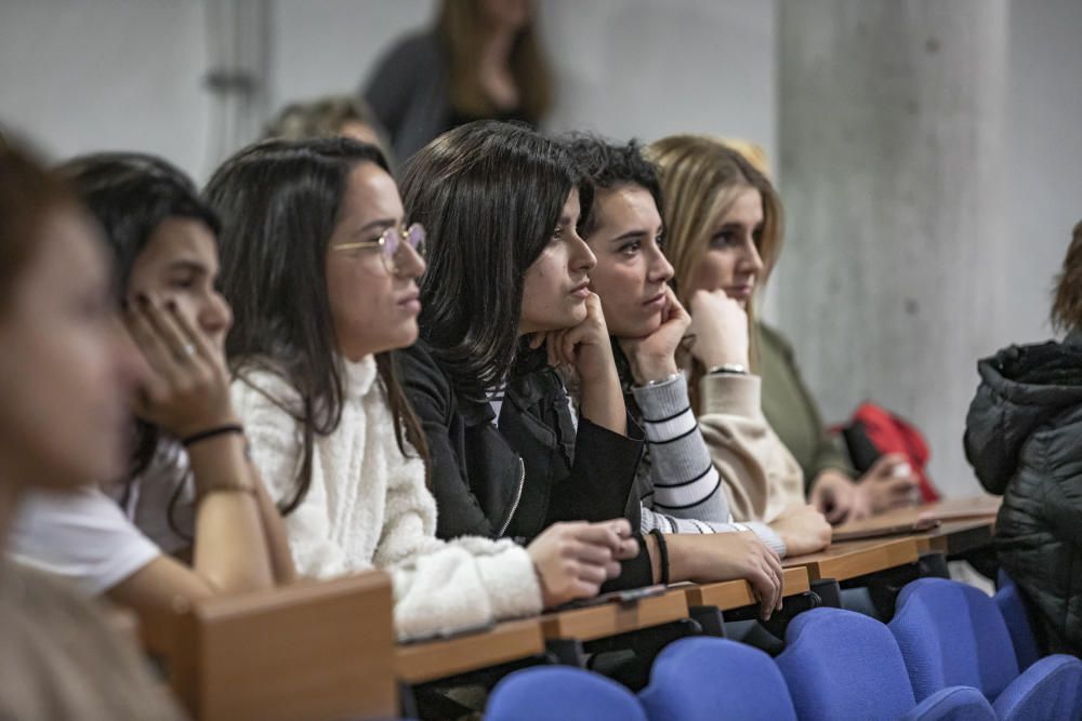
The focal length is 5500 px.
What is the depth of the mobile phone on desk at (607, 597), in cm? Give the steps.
Edge pixels: (556, 609), (667, 591)
Actual size ≈ 10.8 cm
Size in pixels = sqrt((667 - 556)^2 + (609 - 591)^2) = 112 px
Depth = focal length * actual size / size in pixels = 5500 * 10.8 / 112 = 530.4 cm
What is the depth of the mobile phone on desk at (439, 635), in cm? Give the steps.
Edge pixels: (398, 644), (493, 625)
Actual size ≈ 9.0 cm
Size in pixels = sqrt((493 - 398)^2 + (644 - 625)^2) = 97 px
Depth = focal length * actual size / size in pixels = 5500 * 9.0 / 97 = 510.3 cm
